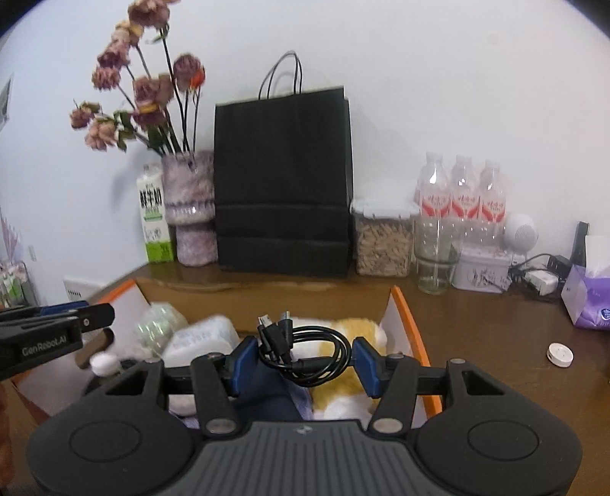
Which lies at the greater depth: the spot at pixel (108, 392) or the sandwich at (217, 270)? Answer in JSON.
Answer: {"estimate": null}
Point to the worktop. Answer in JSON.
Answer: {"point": [496, 343]}
